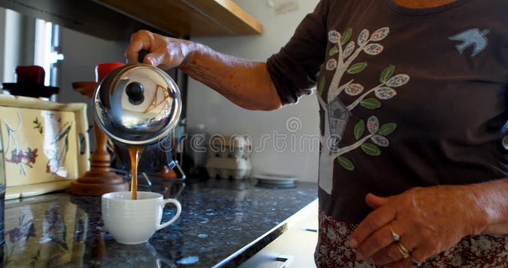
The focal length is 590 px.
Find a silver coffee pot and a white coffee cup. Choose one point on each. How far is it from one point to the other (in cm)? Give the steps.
Silver coffee pot: pixel (139, 113), depth ≈ 80.1 cm
White coffee cup: pixel (135, 215), depth ≈ 78.2 cm
Gap across the image ≈ 13.7 cm
Depth gap = 80.1 - 78.2 = 1.9 cm
Total distance = √(gap across the image² + depth gap²) = √(13.7² + 1.9²) = 13.8 cm
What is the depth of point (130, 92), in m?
0.803
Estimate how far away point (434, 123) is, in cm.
78.8
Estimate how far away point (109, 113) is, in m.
0.802
